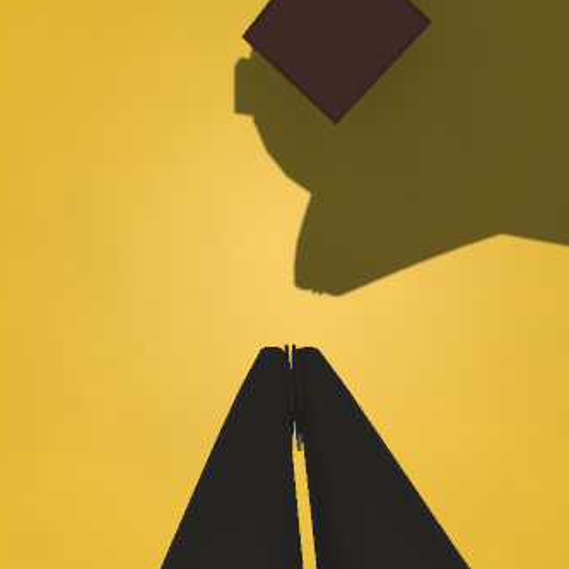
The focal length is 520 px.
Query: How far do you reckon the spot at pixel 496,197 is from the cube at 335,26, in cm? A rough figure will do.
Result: approx. 7 centimeters
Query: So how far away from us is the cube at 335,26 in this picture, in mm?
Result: approx. 102 millimeters
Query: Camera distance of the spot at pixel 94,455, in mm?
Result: approx. 211 millimeters
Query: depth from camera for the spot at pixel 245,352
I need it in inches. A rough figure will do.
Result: approx. 7 inches
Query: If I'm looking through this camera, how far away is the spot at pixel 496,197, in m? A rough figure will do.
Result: approx. 0.14 meters
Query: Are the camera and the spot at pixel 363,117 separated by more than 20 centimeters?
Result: nope
